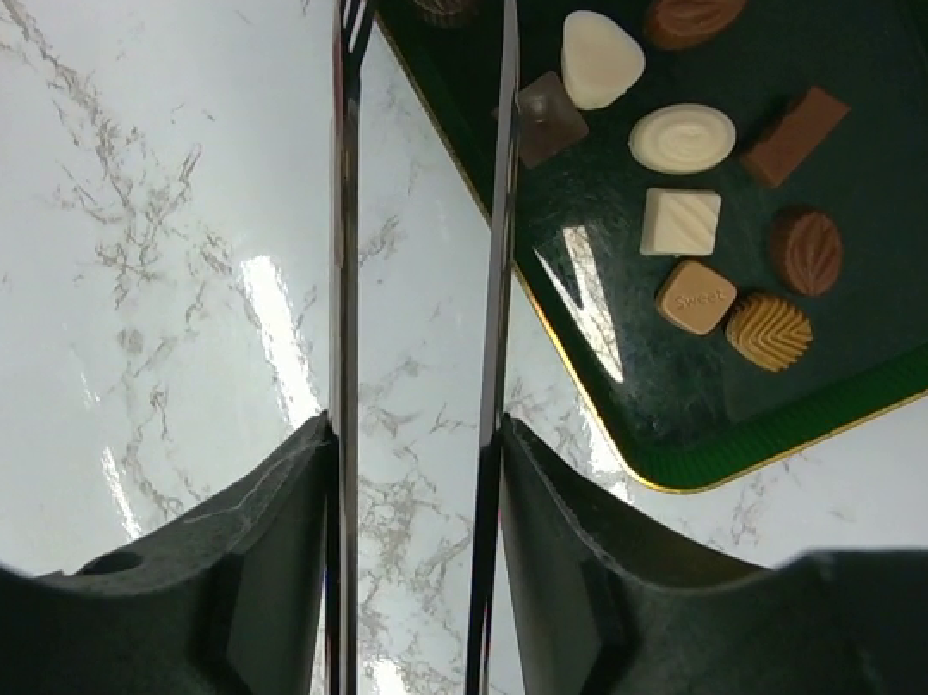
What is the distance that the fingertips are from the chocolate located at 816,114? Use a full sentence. The Euclidean distance from the gripper fingertips to the chocolate located at 816,114 is 7.8 inches.
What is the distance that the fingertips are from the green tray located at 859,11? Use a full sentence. The Euclidean distance from the gripper fingertips to the green tray is 9.5 inches.
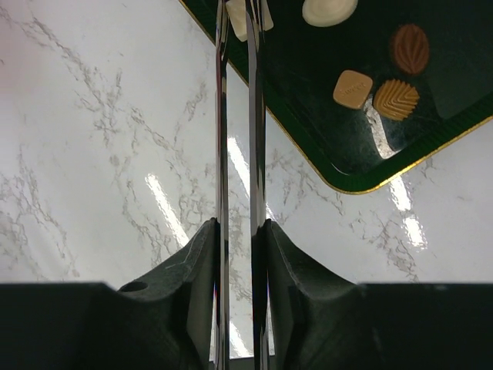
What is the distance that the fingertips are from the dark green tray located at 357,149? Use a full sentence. The Euclidean distance from the gripper fingertips to the dark green tray is 5.8 inches.
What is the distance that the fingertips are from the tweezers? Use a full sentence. The Euclidean distance from the gripper fingertips to the tweezers is 4.4 inches.
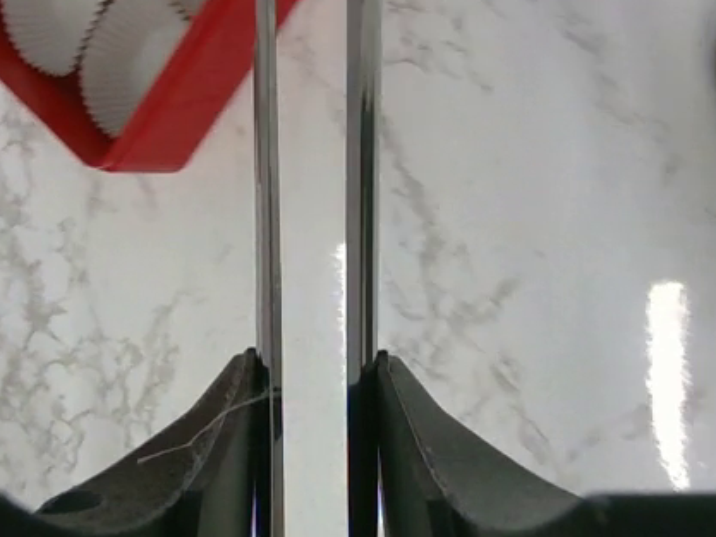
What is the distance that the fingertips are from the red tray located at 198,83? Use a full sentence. The Euclidean distance from the gripper fingertips to the red tray located at 198,83 is 8.1 inches.
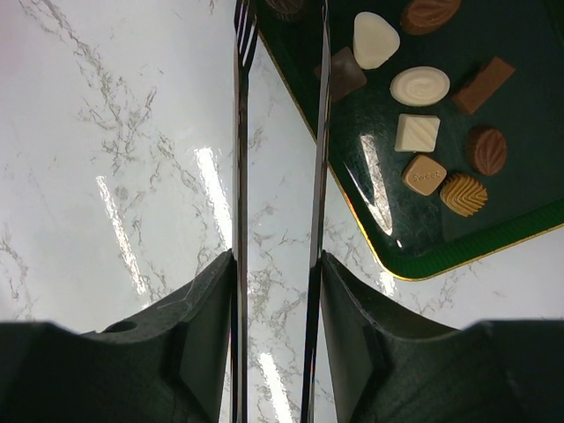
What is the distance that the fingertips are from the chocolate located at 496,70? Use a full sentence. The Euclidean distance from the gripper fingertips to the chocolate located at 496,70 is 7.5 inches.
